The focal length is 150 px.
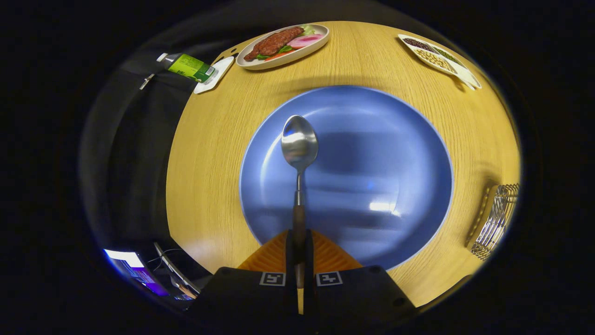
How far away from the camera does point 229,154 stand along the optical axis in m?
0.202

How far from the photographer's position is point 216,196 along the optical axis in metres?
0.205

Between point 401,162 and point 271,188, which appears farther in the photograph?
point 271,188

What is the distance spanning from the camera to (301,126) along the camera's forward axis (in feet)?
0.485

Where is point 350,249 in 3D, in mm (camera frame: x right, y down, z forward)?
(47, 83, 124)

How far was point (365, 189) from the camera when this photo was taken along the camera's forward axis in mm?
128

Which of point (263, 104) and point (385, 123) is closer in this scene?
point (385, 123)

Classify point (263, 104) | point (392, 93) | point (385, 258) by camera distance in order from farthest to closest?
point (263, 104) > point (392, 93) > point (385, 258)

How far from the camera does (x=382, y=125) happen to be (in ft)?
0.406

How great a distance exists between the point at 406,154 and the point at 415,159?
0.035 ft

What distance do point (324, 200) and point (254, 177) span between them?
0.078 meters

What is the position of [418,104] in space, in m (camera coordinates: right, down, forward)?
(0.128, -0.087, 0.113)

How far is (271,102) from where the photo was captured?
185 mm

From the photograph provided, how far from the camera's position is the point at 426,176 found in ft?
0.336

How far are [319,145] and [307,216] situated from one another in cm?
8.1

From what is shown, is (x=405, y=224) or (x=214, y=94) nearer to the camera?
(x=405, y=224)

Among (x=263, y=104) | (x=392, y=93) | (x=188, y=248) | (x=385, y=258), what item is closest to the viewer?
(x=385, y=258)

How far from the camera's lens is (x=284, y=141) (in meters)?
0.154

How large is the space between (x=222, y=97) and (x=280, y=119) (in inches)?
7.65

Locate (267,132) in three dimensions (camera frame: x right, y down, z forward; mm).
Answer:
(-36, -50, 152)

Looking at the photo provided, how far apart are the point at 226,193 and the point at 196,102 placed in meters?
0.320

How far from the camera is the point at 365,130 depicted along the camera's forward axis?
0.131 m

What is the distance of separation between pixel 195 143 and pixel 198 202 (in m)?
0.136
